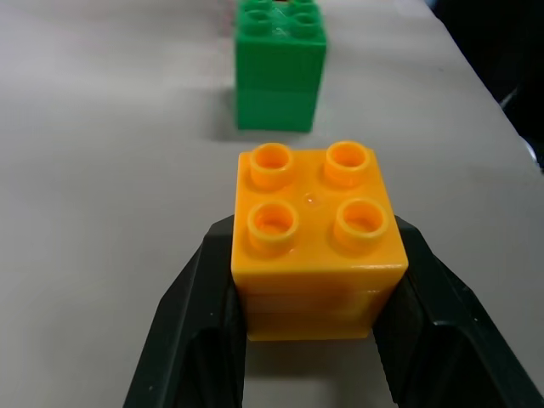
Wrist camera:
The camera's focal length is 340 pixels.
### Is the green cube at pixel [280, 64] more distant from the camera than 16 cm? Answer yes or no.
no

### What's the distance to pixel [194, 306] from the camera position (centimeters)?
Roughly 6.0 cm.

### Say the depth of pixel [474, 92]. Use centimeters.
Pixel [474, 92] sits about 17.1 cm away.

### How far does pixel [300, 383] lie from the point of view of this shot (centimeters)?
Approximately 7.4 cm.

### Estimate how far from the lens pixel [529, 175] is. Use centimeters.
Close to 13.3 cm.

